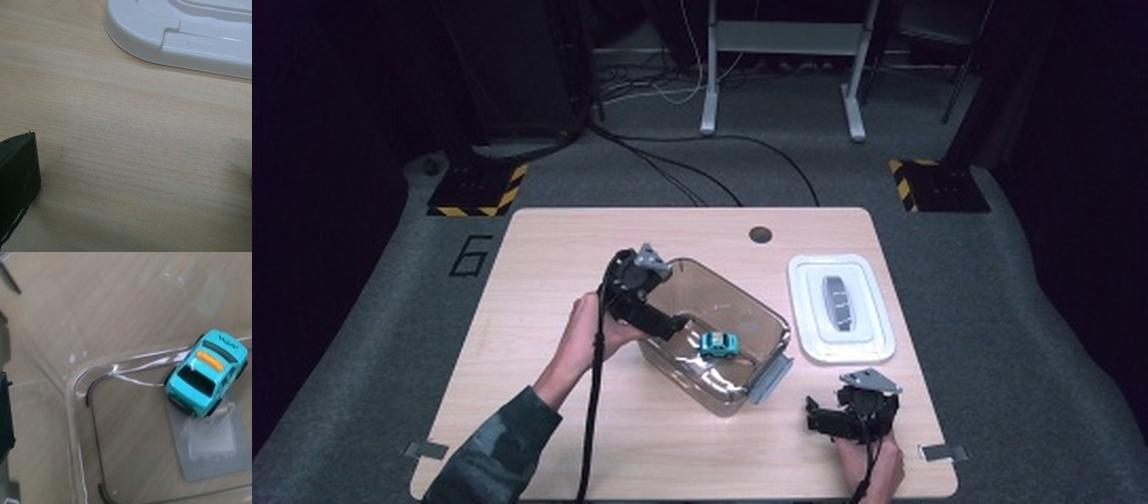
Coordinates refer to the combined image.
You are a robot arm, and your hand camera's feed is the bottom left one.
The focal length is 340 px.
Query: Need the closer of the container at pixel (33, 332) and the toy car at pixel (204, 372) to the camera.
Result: the container
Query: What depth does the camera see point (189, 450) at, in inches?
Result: ~9.6 in
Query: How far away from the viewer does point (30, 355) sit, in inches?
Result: ~7.9 in
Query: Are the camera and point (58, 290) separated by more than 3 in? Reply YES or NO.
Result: YES
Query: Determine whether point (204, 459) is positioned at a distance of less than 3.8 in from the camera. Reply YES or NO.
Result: NO
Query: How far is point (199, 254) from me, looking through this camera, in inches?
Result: ~7.3 in
